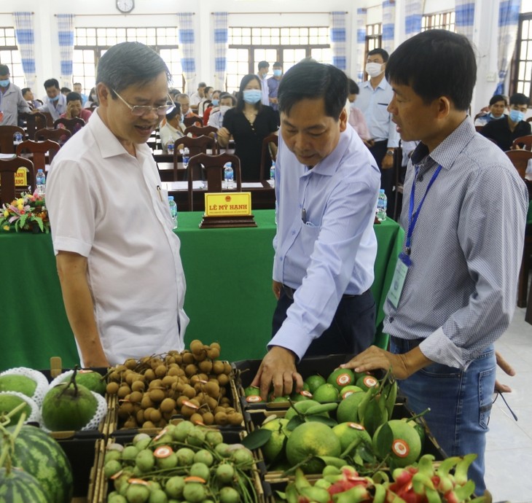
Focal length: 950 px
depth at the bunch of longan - 1.86 m
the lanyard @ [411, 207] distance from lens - 2.15 m
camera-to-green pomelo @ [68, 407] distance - 1.81 m
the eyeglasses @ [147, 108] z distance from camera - 2.22 m
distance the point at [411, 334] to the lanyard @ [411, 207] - 0.29 m
